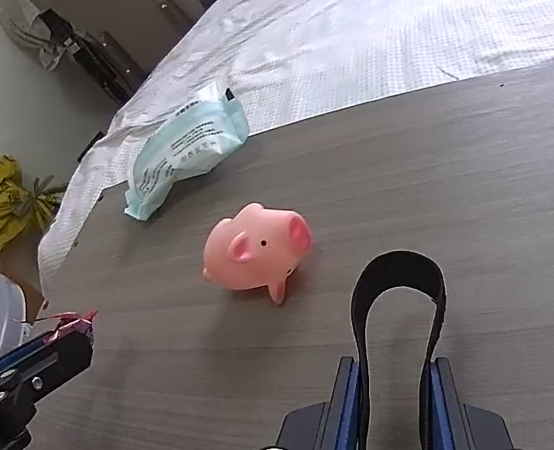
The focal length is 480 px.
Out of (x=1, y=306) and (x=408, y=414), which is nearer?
(x=408, y=414)

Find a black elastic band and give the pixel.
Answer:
(398, 393)

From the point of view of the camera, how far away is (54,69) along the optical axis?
1611 millimetres

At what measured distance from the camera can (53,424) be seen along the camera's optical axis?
0.783 feet

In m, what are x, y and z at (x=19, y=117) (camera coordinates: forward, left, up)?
(1.495, 0.941, 0.380)

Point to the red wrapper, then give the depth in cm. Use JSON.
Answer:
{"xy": [73, 327], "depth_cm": 20.4}

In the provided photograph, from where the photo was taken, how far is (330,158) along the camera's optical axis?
0.246m

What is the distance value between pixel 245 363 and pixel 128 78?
1.490 meters

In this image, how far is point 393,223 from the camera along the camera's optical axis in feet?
0.632

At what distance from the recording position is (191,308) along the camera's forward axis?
230mm

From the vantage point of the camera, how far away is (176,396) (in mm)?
198

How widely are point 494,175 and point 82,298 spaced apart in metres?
0.264

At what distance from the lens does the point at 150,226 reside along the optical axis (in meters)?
0.307

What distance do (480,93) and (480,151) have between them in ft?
0.149

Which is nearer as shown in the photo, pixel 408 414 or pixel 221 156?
pixel 408 414

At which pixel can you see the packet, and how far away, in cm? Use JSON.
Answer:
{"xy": [185, 149], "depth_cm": 28.9}

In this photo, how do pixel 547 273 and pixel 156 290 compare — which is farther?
pixel 156 290

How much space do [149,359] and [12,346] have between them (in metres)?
0.169

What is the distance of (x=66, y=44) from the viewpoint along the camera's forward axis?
143.4 centimetres

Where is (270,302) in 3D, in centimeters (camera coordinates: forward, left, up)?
(20.1, 0.3, -3.3)

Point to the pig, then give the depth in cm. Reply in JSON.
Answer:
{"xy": [258, 250], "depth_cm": 18.4}
